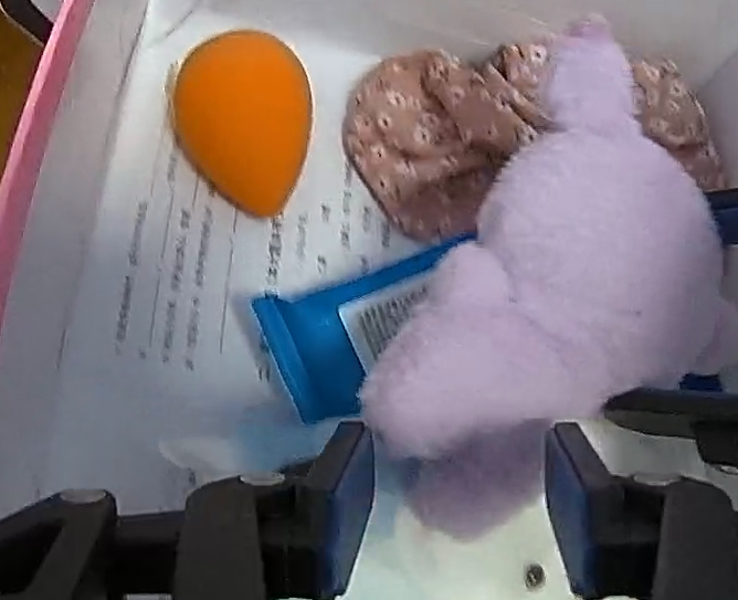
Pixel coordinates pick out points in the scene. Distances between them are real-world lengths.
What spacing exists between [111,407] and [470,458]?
99 millimetres

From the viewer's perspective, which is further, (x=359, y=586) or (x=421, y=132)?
(x=421, y=132)

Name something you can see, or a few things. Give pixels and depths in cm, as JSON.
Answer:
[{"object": "blue tube", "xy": [327, 332], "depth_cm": 20.7}, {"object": "lilac plush toy", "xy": [559, 297], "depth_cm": 16.8}, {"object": "floral pink cloth", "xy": [449, 133], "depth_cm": 24.9}, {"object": "orange sponge egg", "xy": [243, 133], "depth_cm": 22.0}, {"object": "pink box", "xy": [28, 188], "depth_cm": 11.9}]

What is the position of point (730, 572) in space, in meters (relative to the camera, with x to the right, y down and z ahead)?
(0.037, 0.029, 0.077)

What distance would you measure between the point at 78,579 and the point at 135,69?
19.5cm

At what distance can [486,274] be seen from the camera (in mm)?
168

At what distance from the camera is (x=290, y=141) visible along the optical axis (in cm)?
22.7

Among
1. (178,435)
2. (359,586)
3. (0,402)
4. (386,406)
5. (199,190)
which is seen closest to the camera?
(0,402)

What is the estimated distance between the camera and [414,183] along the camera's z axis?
0.248 metres

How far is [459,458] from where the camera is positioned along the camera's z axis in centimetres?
15.8

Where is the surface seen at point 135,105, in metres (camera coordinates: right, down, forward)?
(-0.072, -0.058, 0.239)

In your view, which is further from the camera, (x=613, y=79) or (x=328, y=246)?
(x=328, y=246)

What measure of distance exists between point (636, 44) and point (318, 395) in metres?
0.157

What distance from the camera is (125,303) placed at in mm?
217

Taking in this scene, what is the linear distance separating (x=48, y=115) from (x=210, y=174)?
0.338 ft

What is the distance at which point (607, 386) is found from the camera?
173 millimetres

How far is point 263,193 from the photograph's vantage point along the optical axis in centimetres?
22.9

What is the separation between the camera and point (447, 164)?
0.248m
